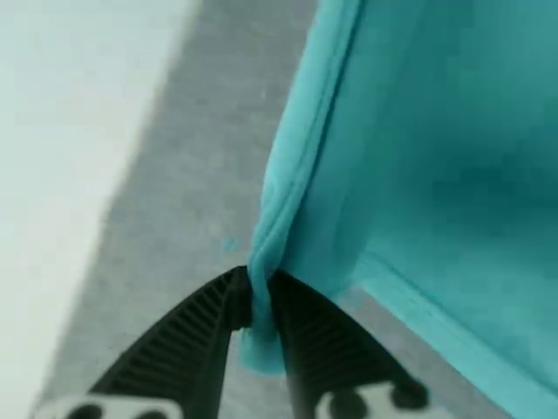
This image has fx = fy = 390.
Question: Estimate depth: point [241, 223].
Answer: roughly 0.26 metres

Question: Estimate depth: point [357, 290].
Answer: roughly 0.19 metres

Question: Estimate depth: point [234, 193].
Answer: roughly 0.26 metres

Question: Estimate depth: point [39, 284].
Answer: roughly 0.37 metres

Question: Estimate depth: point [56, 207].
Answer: roughly 0.34 metres

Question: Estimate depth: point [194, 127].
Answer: roughly 0.29 metres

